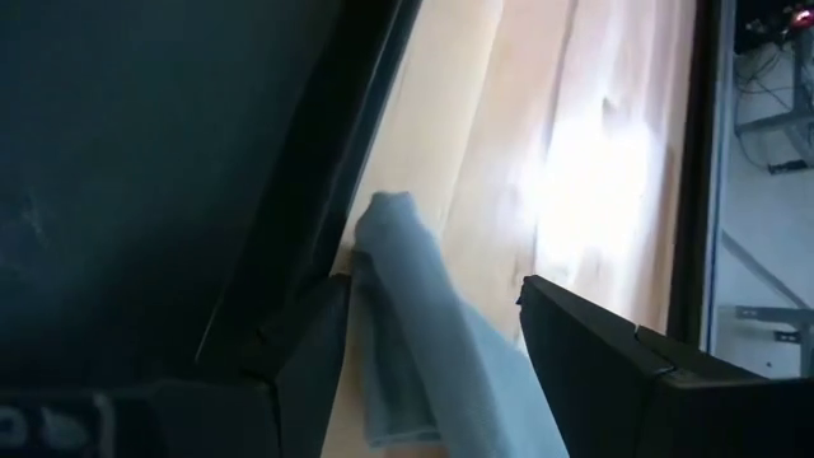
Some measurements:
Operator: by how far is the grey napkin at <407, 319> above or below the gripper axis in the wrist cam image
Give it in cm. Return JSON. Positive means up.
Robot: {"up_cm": -1.2}
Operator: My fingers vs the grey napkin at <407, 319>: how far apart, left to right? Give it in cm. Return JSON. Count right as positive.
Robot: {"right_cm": -0.9}
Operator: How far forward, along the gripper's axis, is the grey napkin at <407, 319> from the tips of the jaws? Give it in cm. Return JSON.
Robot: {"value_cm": 0.9}
